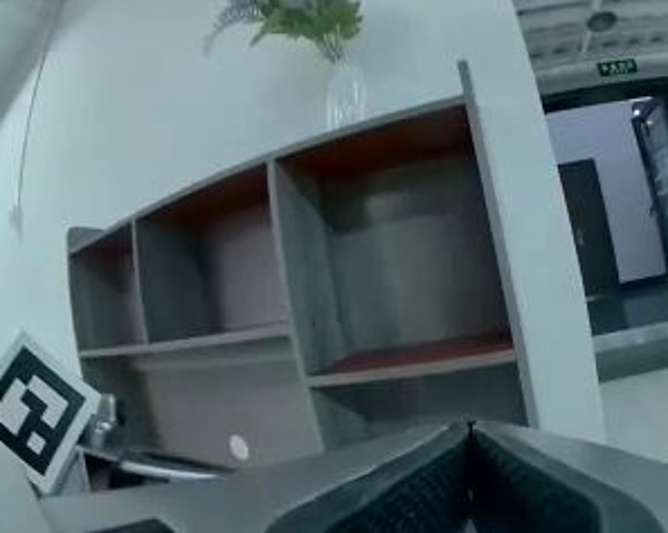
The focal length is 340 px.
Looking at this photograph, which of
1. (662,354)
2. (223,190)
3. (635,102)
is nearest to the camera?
(223,190)

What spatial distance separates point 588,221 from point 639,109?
1.44 meters

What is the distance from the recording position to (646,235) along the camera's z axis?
7.978ft

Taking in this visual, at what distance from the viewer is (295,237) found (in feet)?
1.50

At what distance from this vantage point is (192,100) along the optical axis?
0.72m

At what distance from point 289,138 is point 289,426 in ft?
1.61

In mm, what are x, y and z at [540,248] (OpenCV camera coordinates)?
(264, -24, 385)

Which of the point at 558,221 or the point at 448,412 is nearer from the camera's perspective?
the point at 558,221

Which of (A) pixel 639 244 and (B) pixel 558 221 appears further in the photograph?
(A) pixel 639 244

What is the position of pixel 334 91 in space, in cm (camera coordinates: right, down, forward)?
(-1.2, -23.5, 44.9)

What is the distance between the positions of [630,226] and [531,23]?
2298 millimetres

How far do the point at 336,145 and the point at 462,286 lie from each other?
0.25 m

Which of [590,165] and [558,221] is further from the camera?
[590,165]

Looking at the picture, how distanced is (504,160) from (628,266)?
134.73 inches

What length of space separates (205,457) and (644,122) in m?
4.26

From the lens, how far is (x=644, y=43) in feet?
5.97

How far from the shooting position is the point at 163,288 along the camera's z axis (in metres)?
0.62

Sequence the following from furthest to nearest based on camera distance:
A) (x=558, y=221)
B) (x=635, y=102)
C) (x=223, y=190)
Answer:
(x=635, y=102) > (x=223, y=190) > (x=558, y=221)

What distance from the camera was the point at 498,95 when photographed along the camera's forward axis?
1.367ft

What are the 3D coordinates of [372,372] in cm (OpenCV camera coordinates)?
(3.8, 11.6, 37.1)

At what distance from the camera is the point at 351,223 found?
524 mm

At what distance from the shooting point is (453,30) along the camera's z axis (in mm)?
451

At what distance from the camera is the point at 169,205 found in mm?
560
